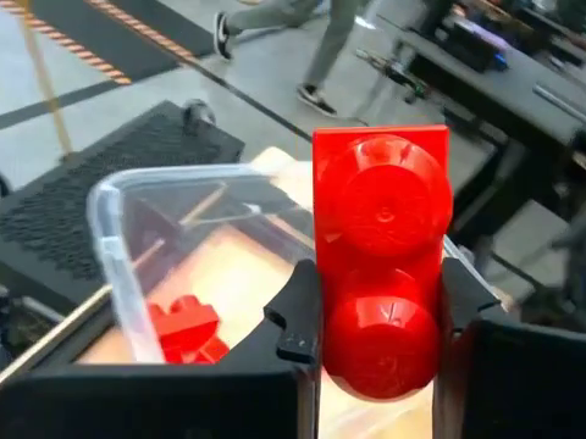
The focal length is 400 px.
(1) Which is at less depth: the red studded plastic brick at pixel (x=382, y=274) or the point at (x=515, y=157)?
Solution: red studded plastic brick at pixel (x=382, y=274)
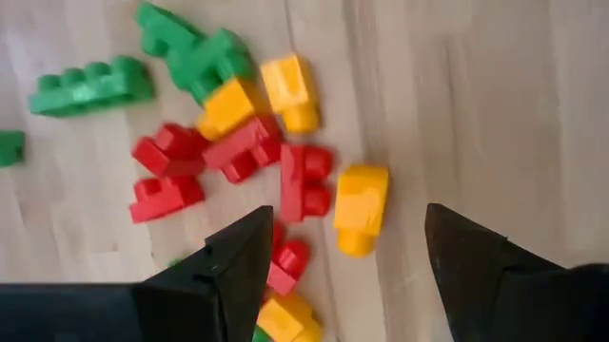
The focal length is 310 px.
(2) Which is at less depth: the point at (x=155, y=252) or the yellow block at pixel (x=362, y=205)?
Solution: yellow block at pixel (x=362, y=205)
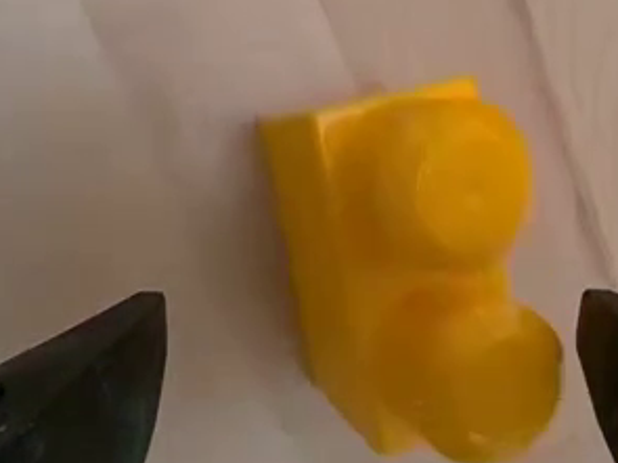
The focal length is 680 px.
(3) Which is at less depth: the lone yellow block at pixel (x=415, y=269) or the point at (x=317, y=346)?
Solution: lone yellow block at pixel (x=415, y=269)
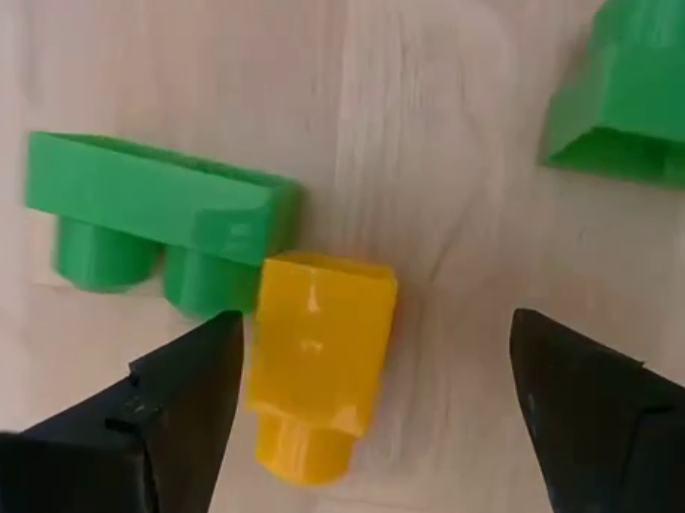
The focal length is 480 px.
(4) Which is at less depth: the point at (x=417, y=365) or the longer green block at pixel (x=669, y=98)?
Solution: longer green block at pixel (x=669, y=98)
